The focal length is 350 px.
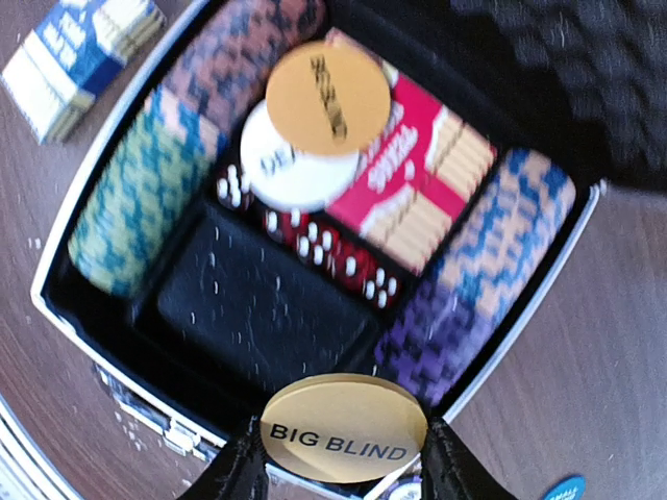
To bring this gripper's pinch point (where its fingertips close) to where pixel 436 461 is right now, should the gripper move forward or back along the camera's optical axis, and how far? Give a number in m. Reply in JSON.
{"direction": "back", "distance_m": 0.023}

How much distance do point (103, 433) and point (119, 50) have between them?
22.6 cm

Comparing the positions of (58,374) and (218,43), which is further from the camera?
(58,374)

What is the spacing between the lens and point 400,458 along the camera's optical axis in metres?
0.085

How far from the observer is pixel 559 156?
0.131 m

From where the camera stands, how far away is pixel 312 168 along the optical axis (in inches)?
5.32

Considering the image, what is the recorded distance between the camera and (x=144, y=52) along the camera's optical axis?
149 mm

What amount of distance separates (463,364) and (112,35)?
0.223 metres

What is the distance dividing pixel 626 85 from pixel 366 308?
5.47 inches

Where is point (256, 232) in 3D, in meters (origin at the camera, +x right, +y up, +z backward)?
(-0.035, 0.006, -0.149)

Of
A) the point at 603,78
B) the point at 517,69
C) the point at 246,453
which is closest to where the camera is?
the point at 246,453

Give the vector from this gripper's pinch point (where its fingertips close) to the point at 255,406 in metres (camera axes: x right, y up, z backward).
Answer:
(-0.042, -0.024, -0.067)

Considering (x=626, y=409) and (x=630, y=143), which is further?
(x=626, y=409)

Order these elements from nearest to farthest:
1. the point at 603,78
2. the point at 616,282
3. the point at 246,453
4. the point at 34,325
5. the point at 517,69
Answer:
1. the point at 246,453
2. the point at 603,78
3. the point at 517,69
4. the point at 34,325
5. the point at 616,282

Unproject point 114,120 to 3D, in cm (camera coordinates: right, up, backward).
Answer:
(-9.6, 5.4, -12.3)

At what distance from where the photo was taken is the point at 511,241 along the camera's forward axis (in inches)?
5.11

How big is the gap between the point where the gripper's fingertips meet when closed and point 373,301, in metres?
0.070

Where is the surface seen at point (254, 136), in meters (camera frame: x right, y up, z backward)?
(-0.033, 0.044, -0.132)

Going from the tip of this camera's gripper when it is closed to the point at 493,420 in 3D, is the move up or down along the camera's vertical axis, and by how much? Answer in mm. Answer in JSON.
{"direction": "down", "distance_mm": 53}

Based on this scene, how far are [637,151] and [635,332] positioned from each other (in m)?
0.161

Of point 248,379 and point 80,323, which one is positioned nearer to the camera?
point 80,323

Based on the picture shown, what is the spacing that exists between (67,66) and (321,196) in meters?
0.150

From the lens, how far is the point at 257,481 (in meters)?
0.065

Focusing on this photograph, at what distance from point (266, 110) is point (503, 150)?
0.105 meters

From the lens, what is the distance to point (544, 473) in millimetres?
201

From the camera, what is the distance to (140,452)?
0.175 meters

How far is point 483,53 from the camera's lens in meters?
0.121
